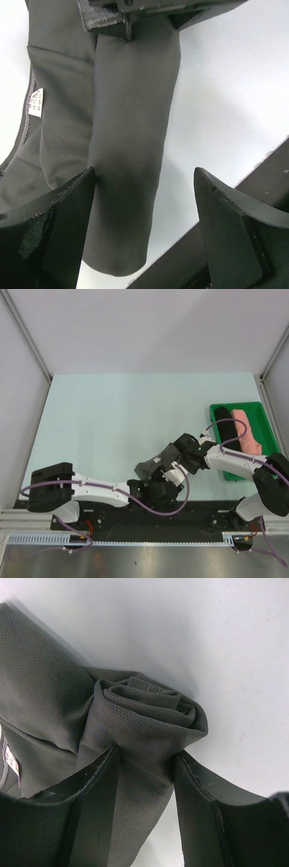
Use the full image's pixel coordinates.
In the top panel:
From the fingertips, how far forward (along the gripper axis) is the white neck label at (35,101)? Answer in a sentence.
Answer: The white neck label at (35,101) is 0.083 m ahead.
How much do the fingers need to go left or right to get in line with the roll at (129,120)? Tell me briefly.
Answer: Roughly 0.009 m left for the roll at (129,120).
How far ahead of the fingertips, along the gripper's axis, is the roll at (129,120)? Tell me briefly.
Answer: Close to 0.031 m.
Please say whether the white neck label at (35,101) lies to the right of the robot's hand. Yes or no?
Answer: No
